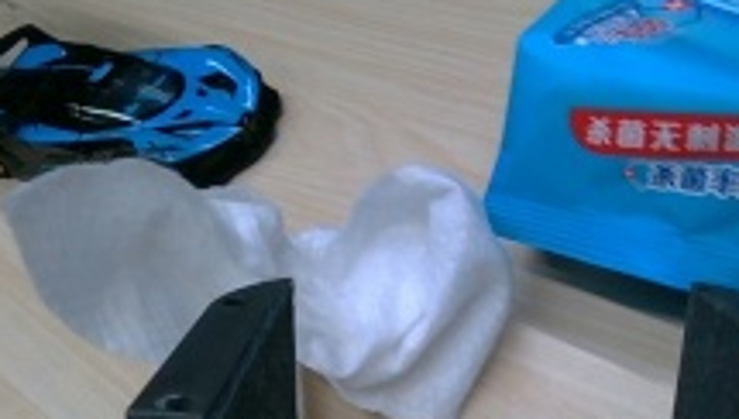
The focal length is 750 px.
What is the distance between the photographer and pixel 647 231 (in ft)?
0.58

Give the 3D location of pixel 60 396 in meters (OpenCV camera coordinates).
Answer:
(-0.093, 0.057, 0.226)

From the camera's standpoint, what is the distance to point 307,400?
20.0 cm

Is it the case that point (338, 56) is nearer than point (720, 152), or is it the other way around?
point (720, 152)

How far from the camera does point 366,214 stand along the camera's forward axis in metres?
0.20

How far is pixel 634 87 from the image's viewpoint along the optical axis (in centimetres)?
17.0

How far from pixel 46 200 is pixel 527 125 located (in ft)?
0.36

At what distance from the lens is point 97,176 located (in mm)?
148

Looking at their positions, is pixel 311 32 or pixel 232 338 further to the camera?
pixel 311 32

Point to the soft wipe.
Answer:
(256,279)

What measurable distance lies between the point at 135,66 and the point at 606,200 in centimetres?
21.1

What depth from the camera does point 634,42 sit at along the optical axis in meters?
0.18

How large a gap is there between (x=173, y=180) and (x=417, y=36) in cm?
18.7

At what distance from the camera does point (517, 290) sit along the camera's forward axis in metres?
0.21

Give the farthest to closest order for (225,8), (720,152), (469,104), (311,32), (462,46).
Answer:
(225,8) → (311,32) → (462,46) → (469,104) → (720,152)

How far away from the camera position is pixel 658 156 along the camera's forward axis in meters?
0.17

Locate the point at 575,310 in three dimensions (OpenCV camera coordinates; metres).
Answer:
(0.056, 0.028, 0.199)

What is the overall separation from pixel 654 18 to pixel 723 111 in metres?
0.04
